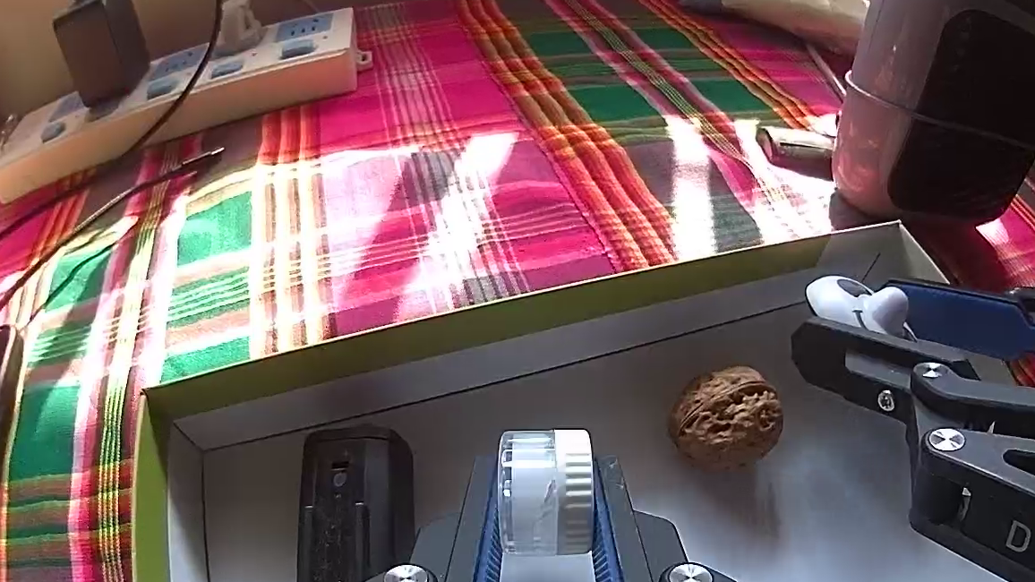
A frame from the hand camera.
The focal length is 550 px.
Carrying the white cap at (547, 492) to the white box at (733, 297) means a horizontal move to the right in the frame.
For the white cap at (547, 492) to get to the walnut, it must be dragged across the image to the right.
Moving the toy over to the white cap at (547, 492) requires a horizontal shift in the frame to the left.
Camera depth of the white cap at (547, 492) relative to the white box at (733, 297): closer.
